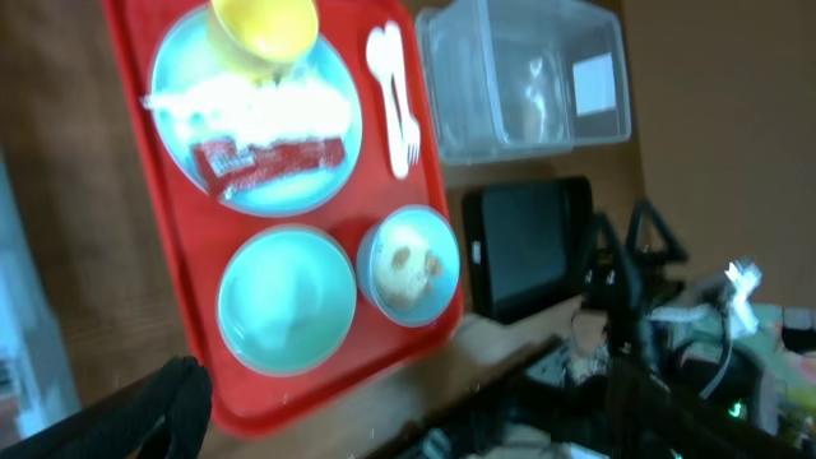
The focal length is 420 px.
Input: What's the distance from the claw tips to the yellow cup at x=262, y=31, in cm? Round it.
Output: Close to 30cm.
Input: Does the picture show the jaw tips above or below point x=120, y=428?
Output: The jaw tips appear above point x=120, y=428 in the picture.
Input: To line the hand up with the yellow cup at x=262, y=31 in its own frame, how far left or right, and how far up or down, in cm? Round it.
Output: Move 11cm left and 7cm up.
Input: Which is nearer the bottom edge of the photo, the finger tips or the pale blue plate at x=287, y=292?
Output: The finger tips are closer to the bottom edge than the pale blue plate at x=287, y=292.
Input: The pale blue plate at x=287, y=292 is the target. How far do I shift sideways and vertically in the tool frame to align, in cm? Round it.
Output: You'd move 11cm left and 15cm down.
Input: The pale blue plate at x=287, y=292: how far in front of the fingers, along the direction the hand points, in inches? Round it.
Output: About 10in along the axis.
